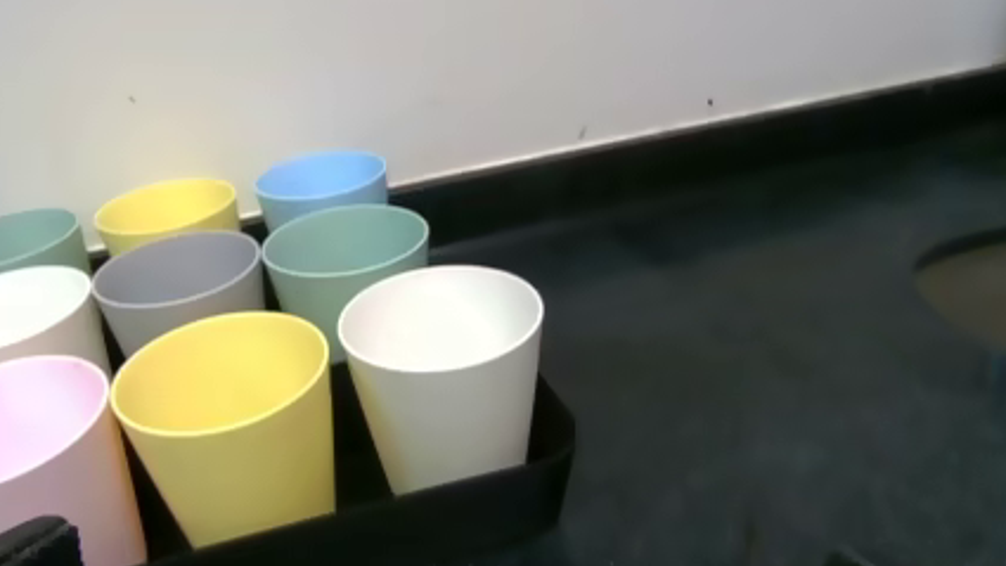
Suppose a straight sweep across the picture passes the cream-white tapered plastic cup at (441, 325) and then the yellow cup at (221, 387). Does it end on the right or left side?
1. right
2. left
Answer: 2
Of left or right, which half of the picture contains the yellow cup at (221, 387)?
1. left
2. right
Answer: 1
